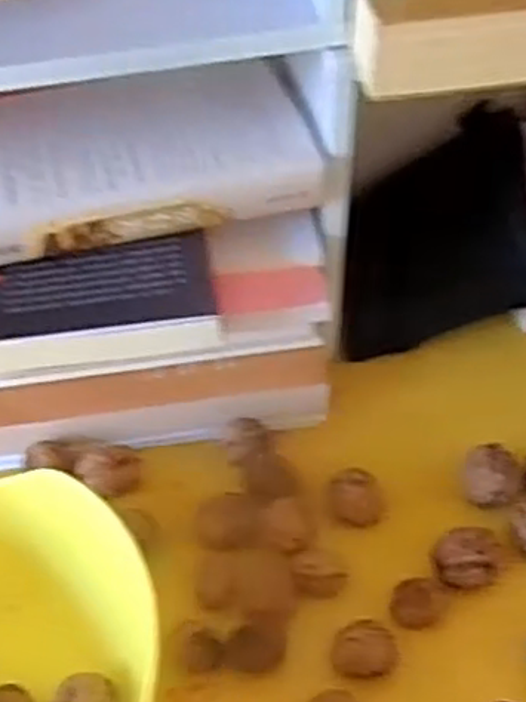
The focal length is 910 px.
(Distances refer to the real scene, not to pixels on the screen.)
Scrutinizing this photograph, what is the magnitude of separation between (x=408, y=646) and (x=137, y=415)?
21.4 cm

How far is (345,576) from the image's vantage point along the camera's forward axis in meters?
0.497

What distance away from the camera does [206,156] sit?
1.707ft

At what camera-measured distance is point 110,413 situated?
1.847ft

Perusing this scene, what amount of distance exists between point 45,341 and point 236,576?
0.167m

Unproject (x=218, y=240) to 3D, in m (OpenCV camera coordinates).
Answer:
(-0.027, -0.062, 0.549)

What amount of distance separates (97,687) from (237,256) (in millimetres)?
257

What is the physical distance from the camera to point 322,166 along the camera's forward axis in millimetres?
513

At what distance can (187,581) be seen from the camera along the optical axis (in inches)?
19.39

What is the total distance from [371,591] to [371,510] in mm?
47

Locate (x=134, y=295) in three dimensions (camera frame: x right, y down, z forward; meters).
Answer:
(-0.070, -0.028, 0.500)

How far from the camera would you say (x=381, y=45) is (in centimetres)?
44.4

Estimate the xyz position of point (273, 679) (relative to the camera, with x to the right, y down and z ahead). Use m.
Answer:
(0.006, 0.175, 0.464)

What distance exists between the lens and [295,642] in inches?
18.54

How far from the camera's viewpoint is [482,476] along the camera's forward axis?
520 mm

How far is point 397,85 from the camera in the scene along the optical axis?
1.491 feet
